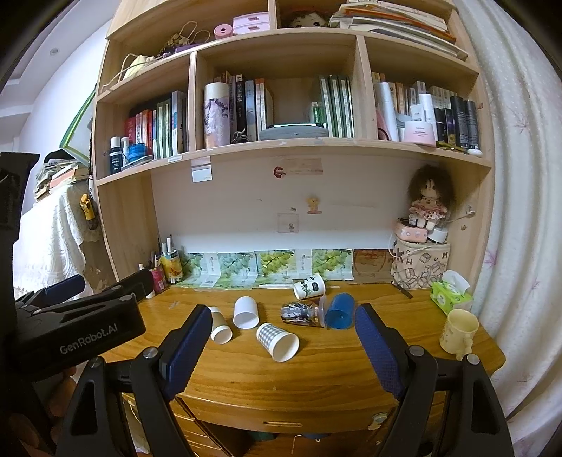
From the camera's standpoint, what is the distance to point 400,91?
1.414 ft

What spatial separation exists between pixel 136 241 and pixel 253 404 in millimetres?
670

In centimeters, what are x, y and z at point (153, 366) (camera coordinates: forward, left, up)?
(6.3, 5.1, -4.6)

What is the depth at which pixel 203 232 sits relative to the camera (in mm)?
796

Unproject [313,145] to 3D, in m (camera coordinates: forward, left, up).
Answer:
(0.393, -0.057, 0.203)

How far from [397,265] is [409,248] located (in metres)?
0.094

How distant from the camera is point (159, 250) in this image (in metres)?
0.756

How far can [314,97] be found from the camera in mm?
527

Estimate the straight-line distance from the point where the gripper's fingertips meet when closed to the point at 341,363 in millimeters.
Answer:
374

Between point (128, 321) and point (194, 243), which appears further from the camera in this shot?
point (194, 243)

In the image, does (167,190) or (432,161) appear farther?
(167,190)

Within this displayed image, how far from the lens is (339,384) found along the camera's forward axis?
36.0 cm

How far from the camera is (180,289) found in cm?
74.3

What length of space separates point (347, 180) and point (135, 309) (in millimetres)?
713

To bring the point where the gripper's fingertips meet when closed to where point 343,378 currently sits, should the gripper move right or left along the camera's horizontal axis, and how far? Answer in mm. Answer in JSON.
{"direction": "right", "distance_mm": 118}

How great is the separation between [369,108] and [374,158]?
32.3 cm

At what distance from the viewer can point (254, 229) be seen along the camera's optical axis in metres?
0.775

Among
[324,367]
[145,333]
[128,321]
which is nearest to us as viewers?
[128,321]

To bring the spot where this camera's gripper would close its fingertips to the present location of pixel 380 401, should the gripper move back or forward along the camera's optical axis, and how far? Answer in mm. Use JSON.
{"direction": "forward", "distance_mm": 173}

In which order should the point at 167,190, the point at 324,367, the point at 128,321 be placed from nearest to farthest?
the point at 128,321, the point at 324,367, the point at 167,190

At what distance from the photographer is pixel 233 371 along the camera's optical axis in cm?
40.4

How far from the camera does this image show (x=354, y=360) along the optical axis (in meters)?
0.413

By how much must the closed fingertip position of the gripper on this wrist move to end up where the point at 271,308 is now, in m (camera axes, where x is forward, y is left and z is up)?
(0.501, 0.040, -0.143)

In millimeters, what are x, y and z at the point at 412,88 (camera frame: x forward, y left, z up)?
(422, -375, 464)

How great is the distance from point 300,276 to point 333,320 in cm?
31.0

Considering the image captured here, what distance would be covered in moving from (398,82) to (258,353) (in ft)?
2.666

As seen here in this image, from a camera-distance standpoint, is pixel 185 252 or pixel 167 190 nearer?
pixel 167 190
